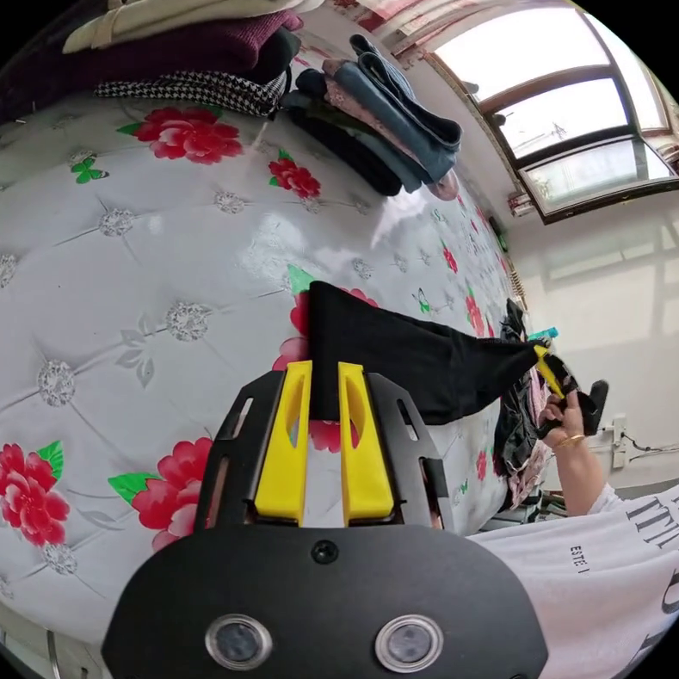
camera-to-spot at pixel (398,293) distance - 17.0 inches
the spot at pixel (493,182)/the spot at pixel (475,231) closer to camera - The spot at pixel (475,231)
the spot at pixel (419,327) distance from viewpoint - 16.3 inches
depth offset the spot at pixel (372,311) relative to the spot at pixel (283,555) - 12.3 inches
the spot at pixel (345,148) range from camera - 16.5 inches
